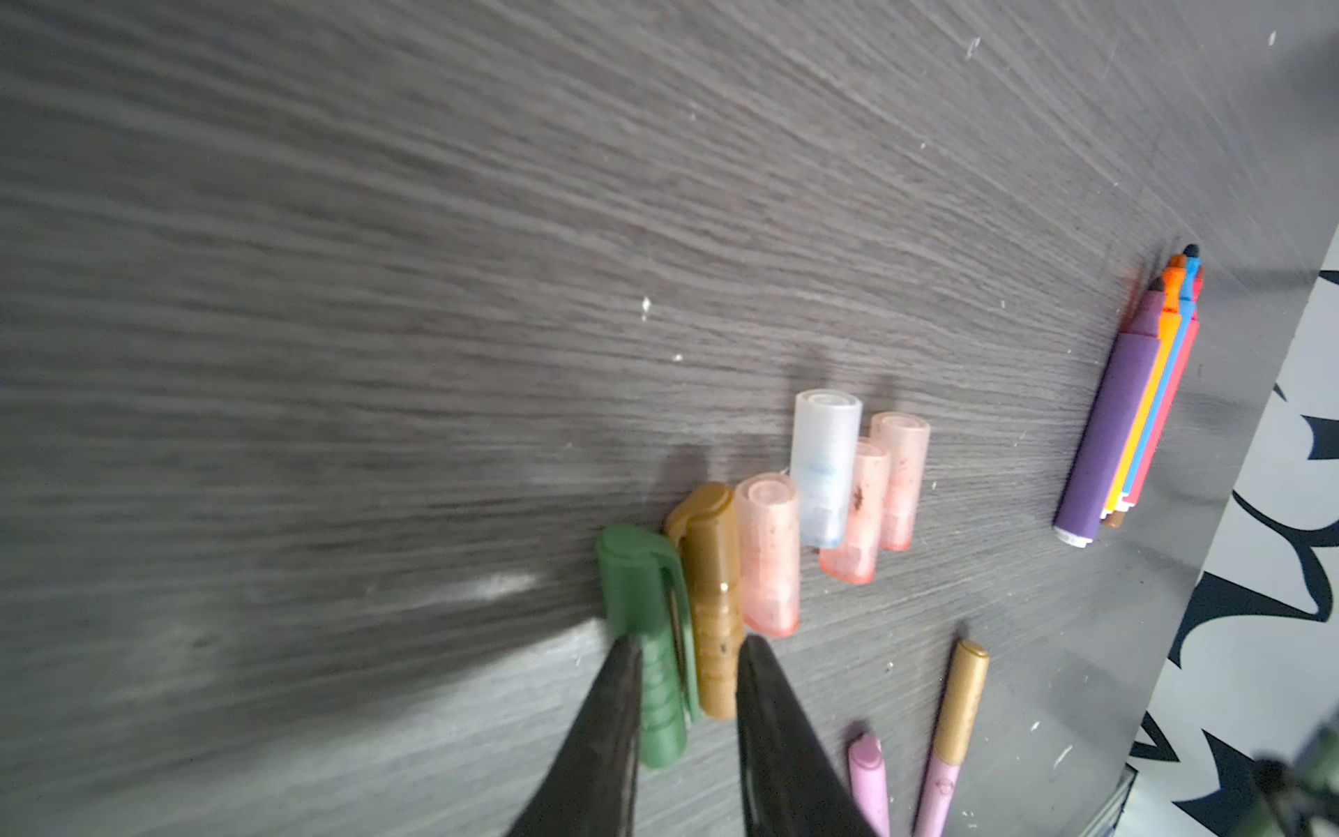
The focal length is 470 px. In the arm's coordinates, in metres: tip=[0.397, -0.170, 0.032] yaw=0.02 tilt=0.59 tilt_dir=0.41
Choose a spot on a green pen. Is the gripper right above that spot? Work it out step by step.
Green pen: pixel (644, 585)
Going straight down, the gripper lands at: (666, 647)
Error right in the picture ≈ -0.005 m
Error up in the picture ≈ 0.015 m
Picture right, in the arm's axes = (cos(yaw), sin(yaw)) = (cos(0.02), sin(0.02)) = (1.000, 0.020)
Picture up, in the arm's axes = (-sin(yaw), cos(yaw)) = (-0.020, 1.000)
Move = error right * picture right + error up * picture up = -0.005 * (1.000, 0.020) + 0.015 * (-0.020, 1.000) = (-0.005, 0.015) m
Goal = tip + move = (0.397, -0.170) + (-0.005, 0.015) = (0.392, -0.155) m
Length of the move = sqrt((-0.005)^2 + 0.015^2) = 0.016 m
Lined up (within 0.02 m)? 0.016 < 0.02, so yes
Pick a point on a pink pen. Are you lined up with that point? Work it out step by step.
Pink pen: pixel (867, 754)
Going straight down, the gripper lands at: (666, 647)
Error right in the picture ≈ 0.089 m
Error up in the picture ≈ -0.091 m
Picture right, in the arm's axes = (cos(yaw), sin(yaw)) = (cos(0.02), sin(0.02)) = (1.000, 0.020)
Picture up, in the arm's axes = (-sin(yaw), cos(yaw)) = (-0.020, 1.000)
Move = error right * picture right + error up * picture up = 0.089 * (1.000, 0.020) + (-0.091) * (-0.020, 1.000) = (0.091, -0.089) m
Goal = tip + move = (0.397, -0.170) + (0.091, -0.089) = (0.488, -0.259) m
Length of the move = sqrt(0.091^2 + (-0.089)^2) = 0.127 m
Lined up (within 0.02 m)? 0.127 >= 0.02, so no
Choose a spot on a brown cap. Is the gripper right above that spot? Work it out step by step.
Brown cap: pixel (969, 664)
Going straight down, the gripper lands at: (666, 647)
Error right in the picture ≈ 0.152 m
Error up in the picture ≈ -0.082 m
Picture right, in the arm's axes = (cos(yaw), sin(yaw)) = (cos(0.02), sin(0.02)) = (1.000, 0.020)
Picture up, in the arm's axes = (-sin(yaw), cos(yaw)) = (-0.020, 1.000)
Move = error right * picture right + error up * picture up = 0.152 * (1.000, 0.020) + (-0.082) * (-0.020, 1.000) = (0.154, -0.079) m
Goal = tip + move = (0.397, -0.170) + (0.154, -0.079) = (0.551, -0.249) m
Length of the move = sqrt(0.154^2 + (-0.079)^2) = 0.173 m
Lined up (within 0.02 m)? 0.173 >= 0.02, so no
